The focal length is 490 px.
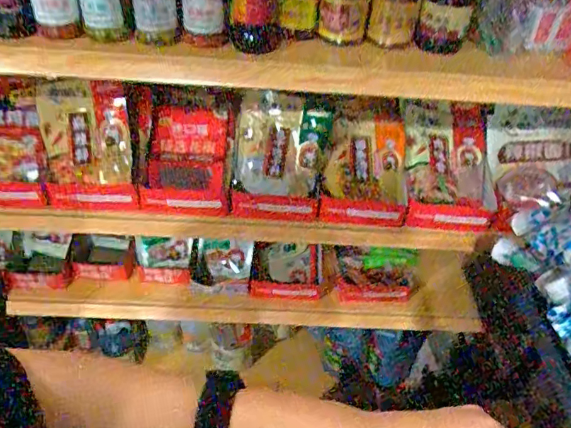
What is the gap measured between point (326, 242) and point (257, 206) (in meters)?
0.151

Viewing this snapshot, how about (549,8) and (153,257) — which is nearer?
(549,8)

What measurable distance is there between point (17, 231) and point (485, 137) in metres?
0.930

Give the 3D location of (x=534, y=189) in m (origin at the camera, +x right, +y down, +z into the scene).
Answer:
(0.463, -0.045, 0.902)

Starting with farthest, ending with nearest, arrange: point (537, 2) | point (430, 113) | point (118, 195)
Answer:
point (430, 113) > point (118, 195) > point (537, 2)

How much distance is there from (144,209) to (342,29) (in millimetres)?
456

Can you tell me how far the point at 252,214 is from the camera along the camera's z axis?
0.889 metres

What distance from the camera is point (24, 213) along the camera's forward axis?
35.77 inches

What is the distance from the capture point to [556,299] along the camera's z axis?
22.10 inches

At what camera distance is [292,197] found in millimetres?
884

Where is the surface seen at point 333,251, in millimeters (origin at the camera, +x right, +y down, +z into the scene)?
(92, 72, 933)

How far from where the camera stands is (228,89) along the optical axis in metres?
0.765

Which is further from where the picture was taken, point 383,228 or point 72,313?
point 72,313

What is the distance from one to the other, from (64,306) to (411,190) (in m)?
0.750

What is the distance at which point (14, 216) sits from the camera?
0.899 meters

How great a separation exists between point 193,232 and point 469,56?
0.553 meters

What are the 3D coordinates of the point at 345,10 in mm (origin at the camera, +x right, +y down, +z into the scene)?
(87, -297, 708)

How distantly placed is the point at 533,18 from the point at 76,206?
0.814 meters

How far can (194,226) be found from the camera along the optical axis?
89.1 cm

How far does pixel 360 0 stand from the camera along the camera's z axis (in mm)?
697

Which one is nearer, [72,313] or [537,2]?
[537,2]

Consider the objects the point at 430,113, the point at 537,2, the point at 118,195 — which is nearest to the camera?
the point at 537,2

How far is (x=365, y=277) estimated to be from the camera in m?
1.021
